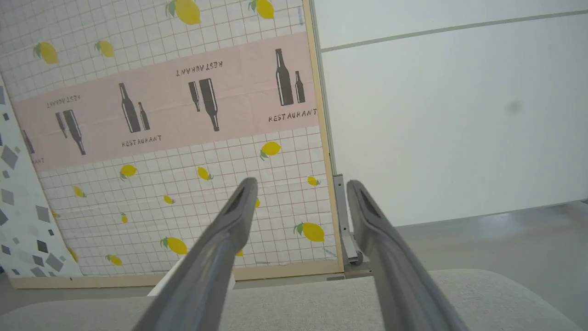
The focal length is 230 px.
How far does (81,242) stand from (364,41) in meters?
1.517

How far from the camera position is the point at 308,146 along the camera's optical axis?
2.667ft

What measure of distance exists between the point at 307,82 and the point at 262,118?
0.198 metres

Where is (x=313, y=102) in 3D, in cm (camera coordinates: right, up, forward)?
(6.4, 21.0, 77.9)

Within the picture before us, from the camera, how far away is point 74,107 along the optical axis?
2.779 ft

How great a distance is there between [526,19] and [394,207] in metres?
0.889

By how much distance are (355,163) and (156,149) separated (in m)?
0.805

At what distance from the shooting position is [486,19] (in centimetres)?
83.1

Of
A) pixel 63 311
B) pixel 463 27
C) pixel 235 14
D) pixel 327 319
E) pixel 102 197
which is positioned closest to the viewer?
pixel 327 319

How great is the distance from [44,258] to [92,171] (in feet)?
2.047

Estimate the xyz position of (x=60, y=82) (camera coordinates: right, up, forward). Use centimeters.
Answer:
(-90.0, 31.3, 83.0)

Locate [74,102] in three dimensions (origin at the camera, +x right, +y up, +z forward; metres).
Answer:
(-0.849, 0.238, 0.842)

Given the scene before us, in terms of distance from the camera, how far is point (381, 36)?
87.3cm

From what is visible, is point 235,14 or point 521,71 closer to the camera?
point 235,14

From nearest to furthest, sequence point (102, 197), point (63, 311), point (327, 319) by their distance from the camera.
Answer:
1. point (327, 319)
2. point (63, 311)
3. point (102, 197)

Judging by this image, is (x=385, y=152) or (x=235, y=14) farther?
(x=385, y=152)

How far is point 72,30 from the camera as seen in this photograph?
0.787 metres

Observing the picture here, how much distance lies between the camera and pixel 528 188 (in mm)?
954

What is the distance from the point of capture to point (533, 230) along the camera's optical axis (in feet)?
3.152

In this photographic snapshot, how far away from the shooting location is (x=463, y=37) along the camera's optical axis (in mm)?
849

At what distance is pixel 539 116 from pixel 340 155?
2.695 ft

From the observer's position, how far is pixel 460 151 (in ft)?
3.095
